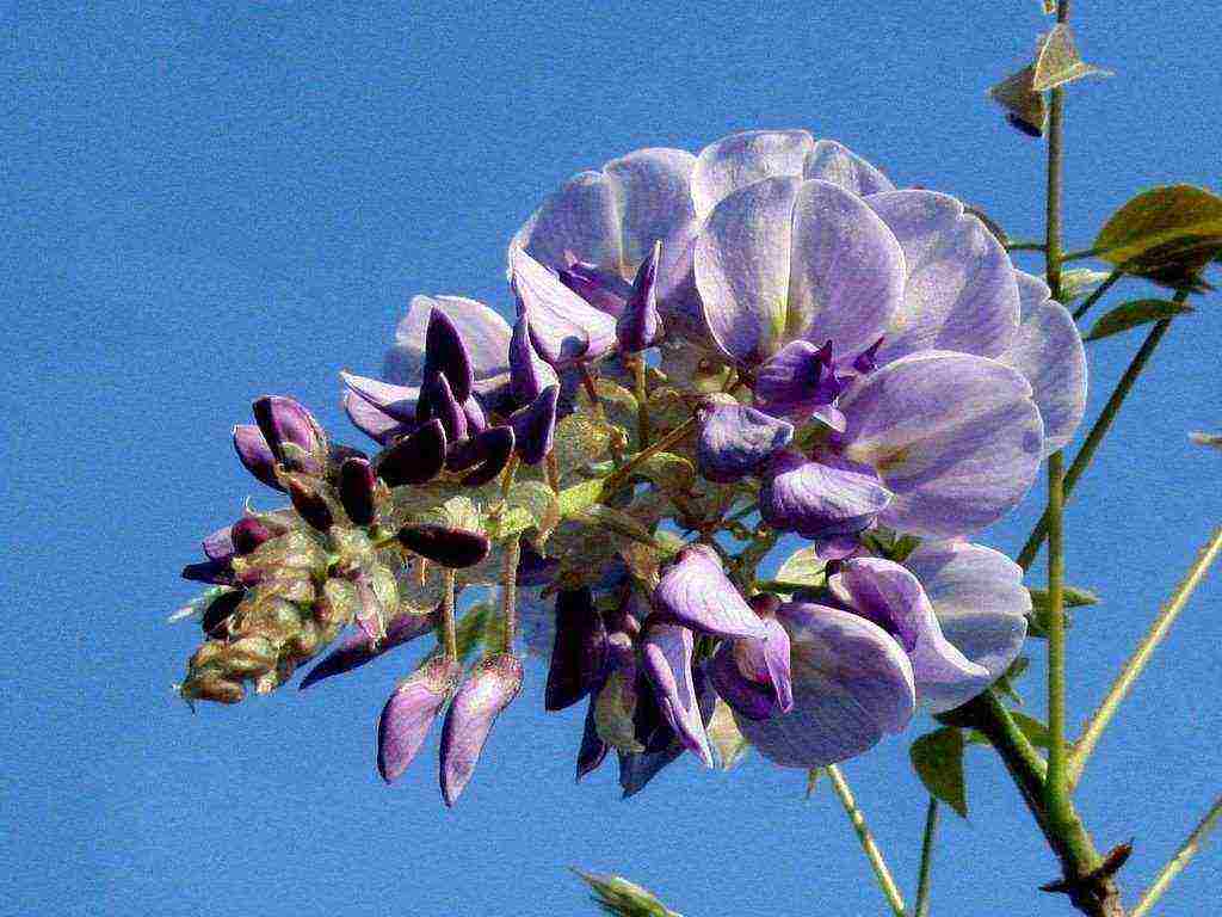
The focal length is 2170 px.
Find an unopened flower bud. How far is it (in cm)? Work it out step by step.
Location: (474, 719)
Endpoints: (442, 795), (505, 654)
Size in pixels = sqrt((505 - 442)**2 + (795 - 654)**2) = 154 px
Real size ~ 1.6 cm
Distance from the camera = focal length * real size / size in pixels = 2170 * 1.6 / 154 = 22.5 cm
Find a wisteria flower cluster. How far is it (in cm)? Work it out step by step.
Location: (668, 473)
Endpoints: (204, 626), (1078, 339)
Size in pixels = sqrt((1078 - 204)**2 + (626 - 339)**2) = 920 px
Real size ~ 10.2 cm
Distance from the camera = focal length * real size / size in pixels = 2170 * 10.2 / 920 = 24.1 cm
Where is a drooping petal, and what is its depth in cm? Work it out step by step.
Location: (945, 439)
Endpoints: (845, 395), (1032, 480)
Size in pixels = sqrt((1032 - 845)**2 + (480 - 395)**2) = 205 px
Real size ~ 2.3 cm
Distance from the camera = focal length * real size / size in pixels = 2170 * 2.3 / 205 = 24.3 cm
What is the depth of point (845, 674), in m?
0.240
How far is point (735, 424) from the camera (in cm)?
23.2
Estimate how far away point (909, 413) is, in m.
0.240
